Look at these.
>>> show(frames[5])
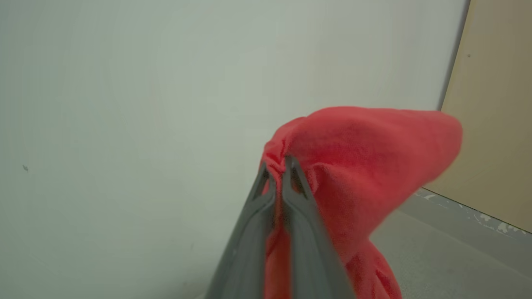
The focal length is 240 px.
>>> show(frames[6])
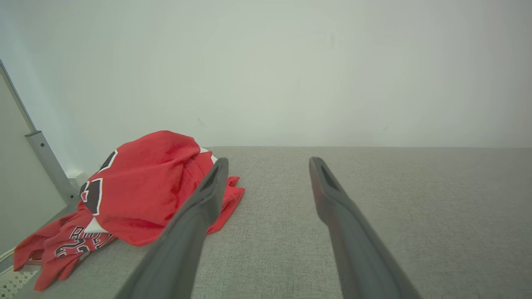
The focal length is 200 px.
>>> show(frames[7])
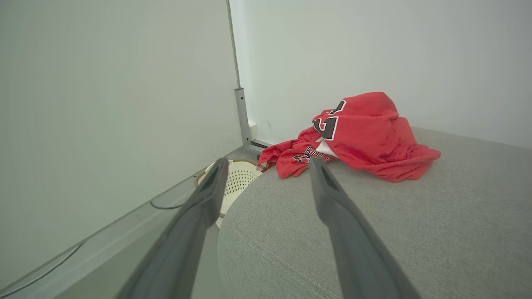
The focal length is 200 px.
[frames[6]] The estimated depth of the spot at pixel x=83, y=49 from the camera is 60.1 centimeters.
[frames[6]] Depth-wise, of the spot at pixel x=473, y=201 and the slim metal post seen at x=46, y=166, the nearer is the spot at pixel x=473, y=201.
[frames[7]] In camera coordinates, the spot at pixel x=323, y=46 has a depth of 72.5 centimeters.
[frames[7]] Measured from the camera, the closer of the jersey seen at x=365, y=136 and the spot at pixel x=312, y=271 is the spot at pixel x=312, y=271.
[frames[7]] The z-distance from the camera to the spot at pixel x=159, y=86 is 67.5 centimeters.
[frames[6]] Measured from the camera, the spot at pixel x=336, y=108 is 59.7 centimeters away.
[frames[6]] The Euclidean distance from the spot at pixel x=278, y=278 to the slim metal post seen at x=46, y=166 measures 88.2 centimeters.
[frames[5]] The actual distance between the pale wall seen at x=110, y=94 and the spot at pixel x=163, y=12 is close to 14.7 centimeters.
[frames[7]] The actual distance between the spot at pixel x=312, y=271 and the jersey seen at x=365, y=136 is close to 22.1 centimeters.
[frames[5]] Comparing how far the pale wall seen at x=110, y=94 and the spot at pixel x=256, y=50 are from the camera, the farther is the spot at pixel x=256, y=50.
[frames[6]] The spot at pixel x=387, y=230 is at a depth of 24.5 centimeters.
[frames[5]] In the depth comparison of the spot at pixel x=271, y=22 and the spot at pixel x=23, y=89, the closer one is the spot at pixel x=23, y=89.
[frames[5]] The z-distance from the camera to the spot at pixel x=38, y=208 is 32.6 centimeters.
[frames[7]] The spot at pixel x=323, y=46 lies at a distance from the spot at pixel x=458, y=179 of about 62.4 centimeters.
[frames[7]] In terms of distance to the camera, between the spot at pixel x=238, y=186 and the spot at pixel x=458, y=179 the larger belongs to the spot at pixel x=238, y=186.
